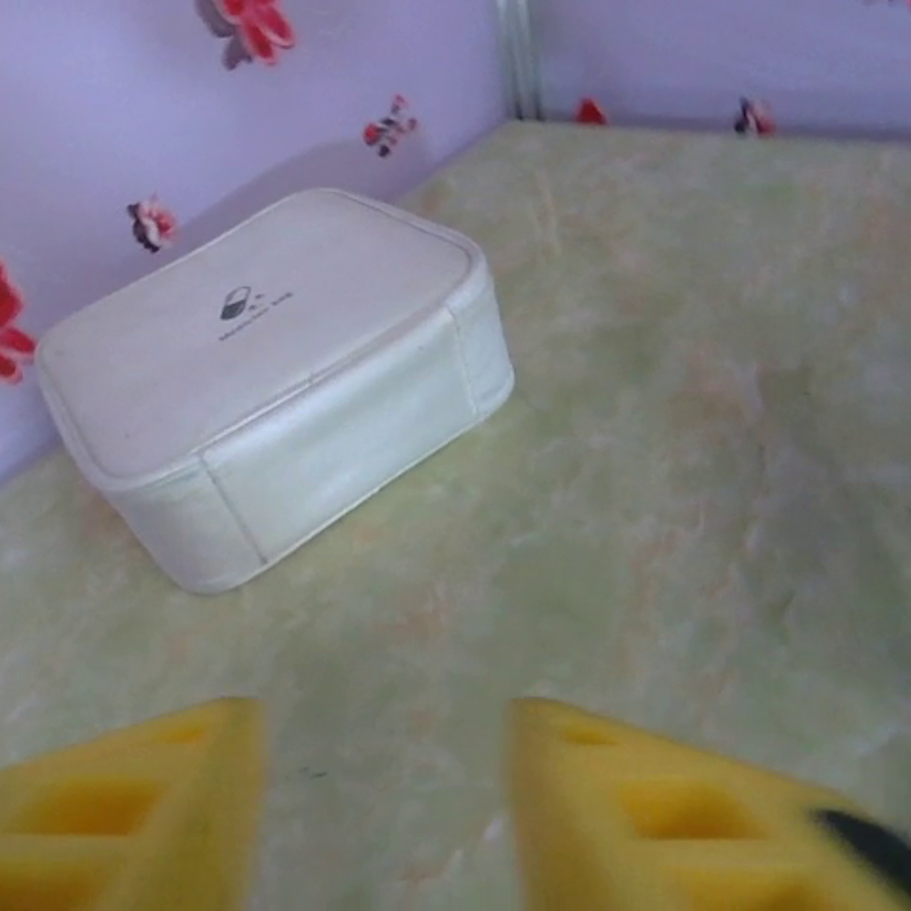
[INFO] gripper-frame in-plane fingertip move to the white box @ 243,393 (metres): left by 0.074, down by 0.091
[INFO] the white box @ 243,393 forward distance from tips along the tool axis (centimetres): 28.9
